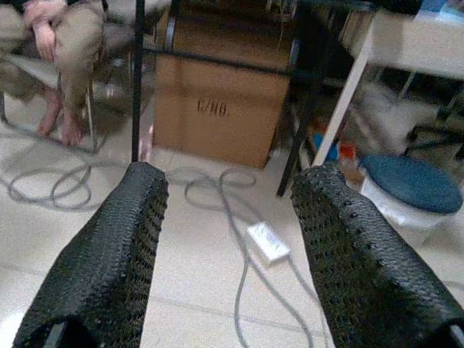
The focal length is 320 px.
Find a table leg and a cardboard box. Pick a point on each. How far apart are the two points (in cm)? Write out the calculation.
Table leg: pixel (340, 15), depth ≈ 88.7 cm
Cardboard box: pixel (217, 111), depth ≈ 123.2 cm
Offset in the image plane ≈ 39.6 cm
Depth offset = 123.2 − 88.7 = 34.5 cm
Total distance = √(offset in the image plane² + depth offset²) = √(39.6² + 34.5²) = 52.5 cm
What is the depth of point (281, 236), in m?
1.079
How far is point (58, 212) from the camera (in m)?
1.021
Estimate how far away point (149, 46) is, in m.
1.020
